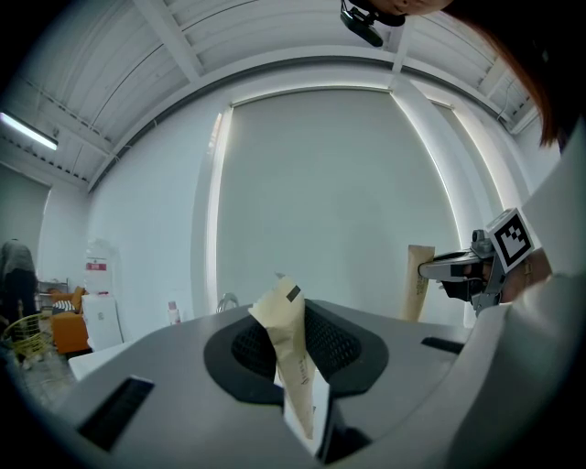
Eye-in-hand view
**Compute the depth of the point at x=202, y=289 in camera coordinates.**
0.619 m

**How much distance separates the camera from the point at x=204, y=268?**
0.663 m

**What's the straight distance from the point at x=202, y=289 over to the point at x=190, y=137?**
1.081 m

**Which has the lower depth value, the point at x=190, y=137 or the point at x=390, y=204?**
The point at x=390, y=204

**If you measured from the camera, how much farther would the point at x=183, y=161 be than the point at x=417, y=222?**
0.116 m

